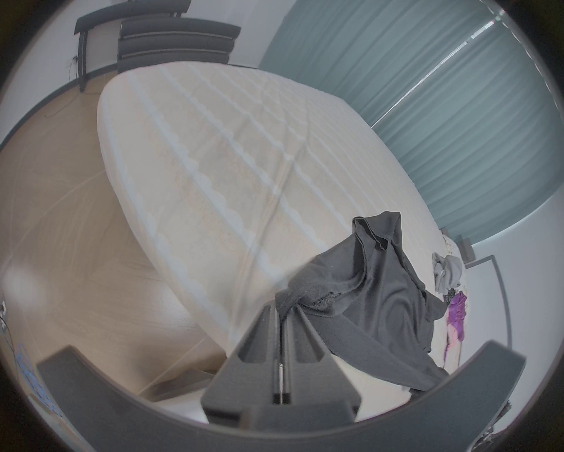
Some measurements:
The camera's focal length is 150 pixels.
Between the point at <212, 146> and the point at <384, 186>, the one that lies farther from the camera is the point at <384, 186>.
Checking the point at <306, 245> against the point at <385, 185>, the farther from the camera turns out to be the point at <385, 185>.
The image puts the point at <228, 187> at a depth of 0.175 meters.
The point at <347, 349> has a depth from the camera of 0.145 meters.
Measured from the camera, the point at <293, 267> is 0.174 meters away.
